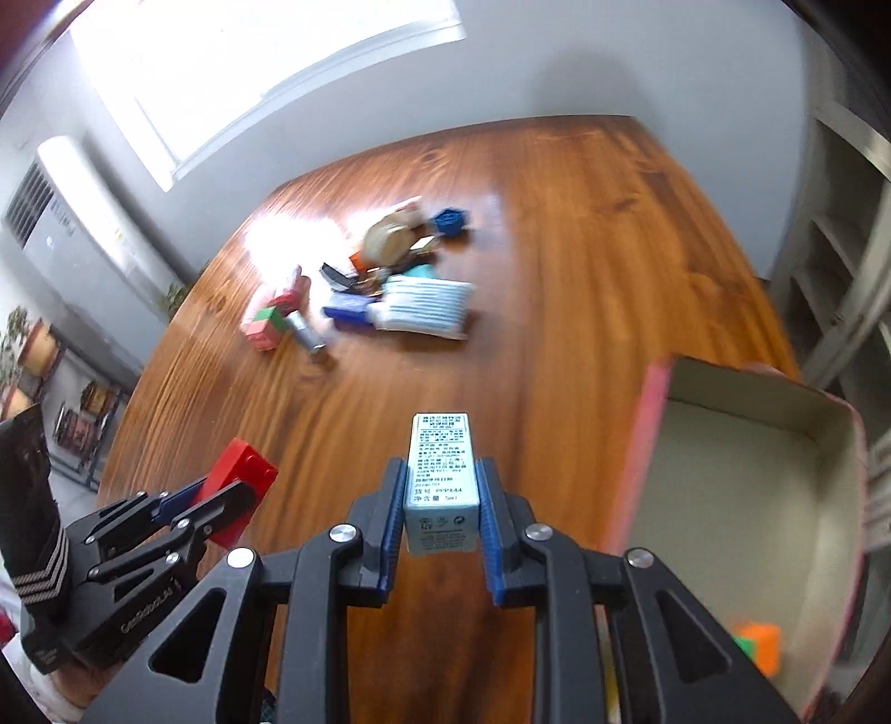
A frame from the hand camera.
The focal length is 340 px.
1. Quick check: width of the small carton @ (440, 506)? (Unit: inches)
~0.9 in.
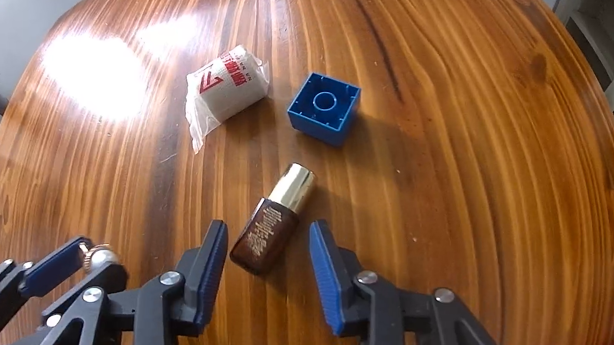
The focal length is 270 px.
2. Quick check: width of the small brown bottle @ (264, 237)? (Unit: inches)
~0.9 in.
